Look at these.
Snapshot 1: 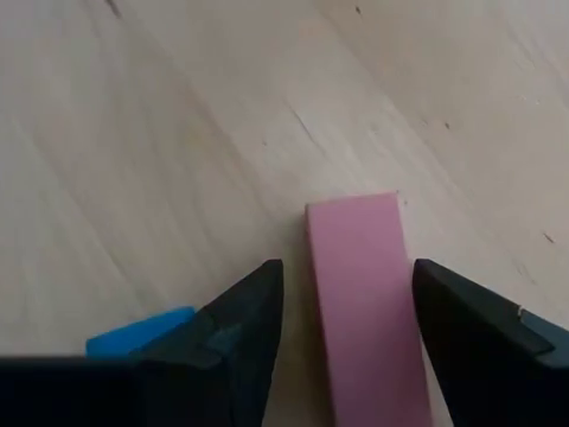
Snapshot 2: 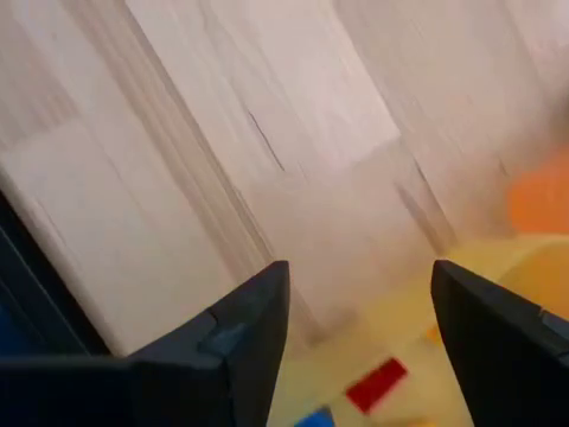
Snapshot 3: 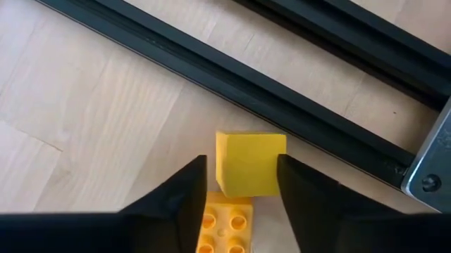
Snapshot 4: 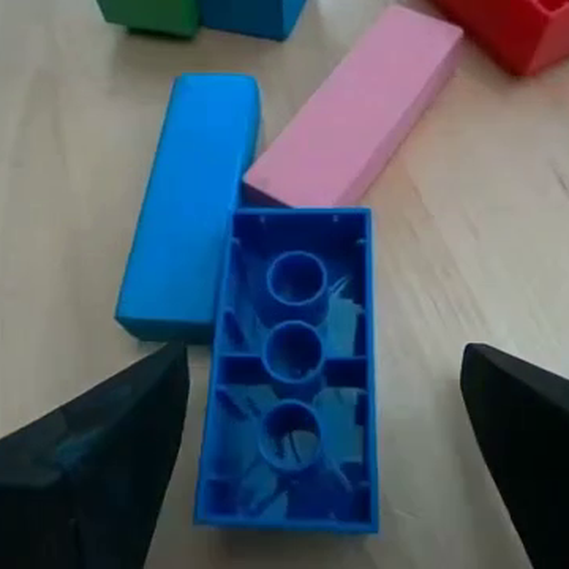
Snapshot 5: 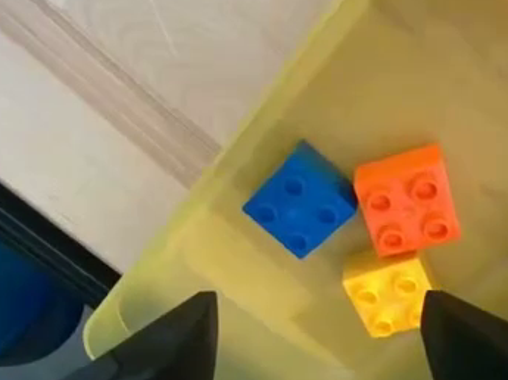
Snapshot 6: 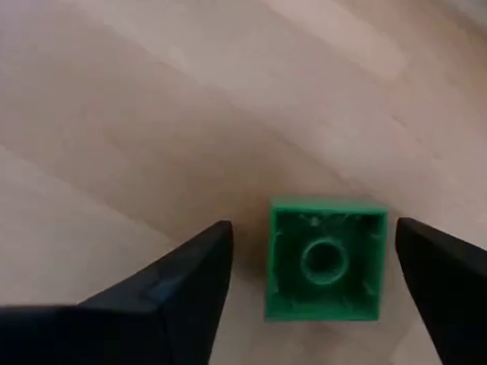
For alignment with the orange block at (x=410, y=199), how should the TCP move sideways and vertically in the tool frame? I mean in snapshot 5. right 34 mm, up 7 mm
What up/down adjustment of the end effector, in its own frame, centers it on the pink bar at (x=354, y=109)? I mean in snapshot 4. up 51 mm
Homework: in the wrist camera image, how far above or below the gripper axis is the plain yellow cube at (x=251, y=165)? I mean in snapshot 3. up 3 mm
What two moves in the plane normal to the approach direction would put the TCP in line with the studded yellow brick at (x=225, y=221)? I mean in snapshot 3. left 11 mm, down 35 mm
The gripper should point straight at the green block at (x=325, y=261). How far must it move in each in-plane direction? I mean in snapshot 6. right 2 mm, down 2 mm
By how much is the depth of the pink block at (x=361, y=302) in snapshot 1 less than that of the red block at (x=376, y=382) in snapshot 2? 99 mm
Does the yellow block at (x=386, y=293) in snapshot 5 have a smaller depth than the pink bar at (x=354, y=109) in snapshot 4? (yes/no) no
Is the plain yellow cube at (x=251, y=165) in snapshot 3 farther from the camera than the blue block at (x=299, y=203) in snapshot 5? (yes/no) no
